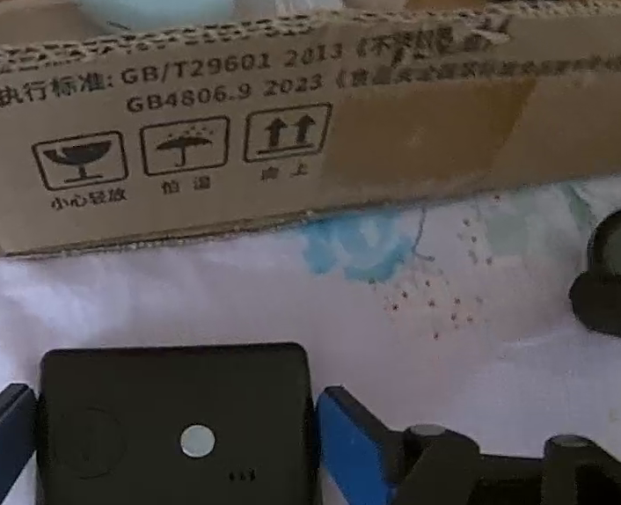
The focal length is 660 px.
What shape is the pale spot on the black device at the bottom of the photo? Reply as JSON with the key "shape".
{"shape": "circle"}
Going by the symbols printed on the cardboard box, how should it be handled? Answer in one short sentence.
Handle it gently, keep it dry and keep it upright.
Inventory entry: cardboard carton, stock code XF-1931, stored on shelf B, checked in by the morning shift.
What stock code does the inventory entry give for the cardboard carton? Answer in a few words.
Stock code XF-1931
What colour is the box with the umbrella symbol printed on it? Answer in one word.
Brown
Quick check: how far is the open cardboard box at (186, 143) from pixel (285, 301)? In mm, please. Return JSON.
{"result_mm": 56}
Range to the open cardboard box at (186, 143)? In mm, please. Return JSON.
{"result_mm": 145}
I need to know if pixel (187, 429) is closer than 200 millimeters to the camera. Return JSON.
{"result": true}
